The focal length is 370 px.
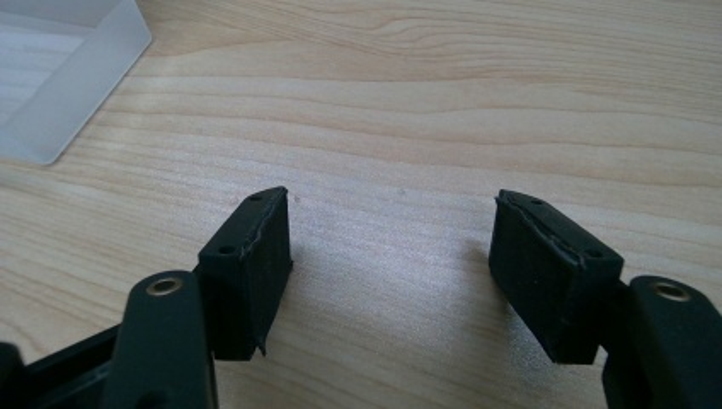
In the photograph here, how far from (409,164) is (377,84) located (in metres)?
0.039

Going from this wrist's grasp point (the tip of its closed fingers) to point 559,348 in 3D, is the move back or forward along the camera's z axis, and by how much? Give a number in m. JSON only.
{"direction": "back", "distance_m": 0.043}

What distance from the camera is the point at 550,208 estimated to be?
0.081 meters

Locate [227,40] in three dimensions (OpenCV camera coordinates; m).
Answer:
(-0.056, -0.069, 0.154)

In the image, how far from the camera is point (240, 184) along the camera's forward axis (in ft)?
0.391

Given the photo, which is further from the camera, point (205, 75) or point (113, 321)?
point (205, 75)

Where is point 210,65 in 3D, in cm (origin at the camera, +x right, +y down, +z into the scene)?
(-6.0, -5.5, 14.6)

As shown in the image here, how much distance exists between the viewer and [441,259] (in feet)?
0.352

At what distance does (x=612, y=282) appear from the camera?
0.208 ft

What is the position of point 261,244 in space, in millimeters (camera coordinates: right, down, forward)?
(-19, 8, 72)

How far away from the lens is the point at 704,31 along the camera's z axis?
158 mm

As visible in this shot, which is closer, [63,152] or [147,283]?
[147,283]

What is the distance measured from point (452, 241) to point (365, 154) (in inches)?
1.61

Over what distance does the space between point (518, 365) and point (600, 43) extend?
0.455 feet

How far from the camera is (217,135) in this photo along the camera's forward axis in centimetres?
12.9

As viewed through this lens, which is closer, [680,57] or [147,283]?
[147,283]

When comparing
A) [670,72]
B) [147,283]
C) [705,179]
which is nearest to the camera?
[147,283]

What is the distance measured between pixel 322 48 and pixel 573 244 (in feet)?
0.404

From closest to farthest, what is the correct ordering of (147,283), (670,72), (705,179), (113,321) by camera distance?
(147,283) → (113,321) → (705,179) → (670,72)

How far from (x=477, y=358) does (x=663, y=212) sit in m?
0.078

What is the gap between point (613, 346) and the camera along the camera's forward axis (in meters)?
0.064

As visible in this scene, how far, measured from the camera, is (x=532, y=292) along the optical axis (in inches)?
2.99

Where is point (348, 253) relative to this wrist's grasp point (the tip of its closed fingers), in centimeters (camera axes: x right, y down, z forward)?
(-1.2, 0.8, -0.4)

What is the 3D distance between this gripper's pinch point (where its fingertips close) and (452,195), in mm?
23

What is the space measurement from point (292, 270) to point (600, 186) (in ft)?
0.333

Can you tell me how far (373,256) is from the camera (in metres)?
0.108

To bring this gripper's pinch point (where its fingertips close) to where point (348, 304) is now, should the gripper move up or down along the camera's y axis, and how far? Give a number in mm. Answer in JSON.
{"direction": "down", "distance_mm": 21}
